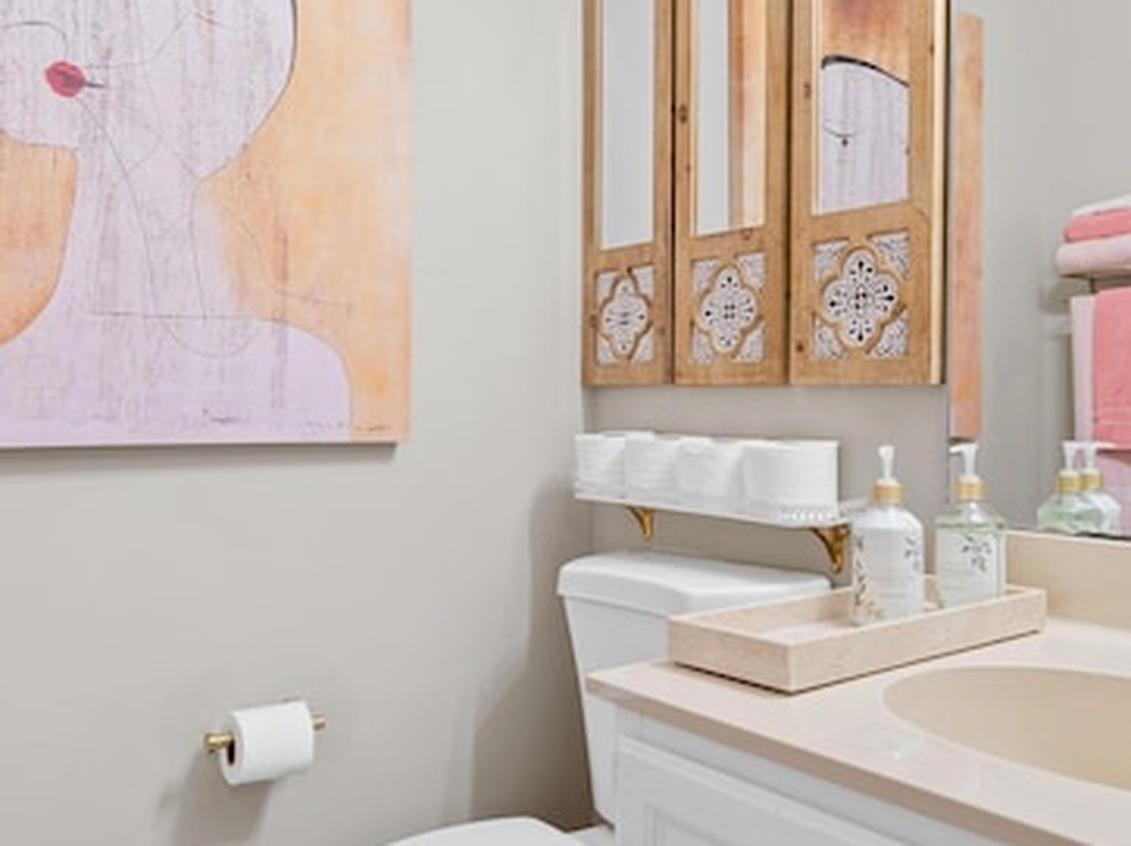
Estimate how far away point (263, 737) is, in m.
1.514
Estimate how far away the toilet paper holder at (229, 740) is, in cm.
153.4
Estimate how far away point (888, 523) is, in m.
1.222
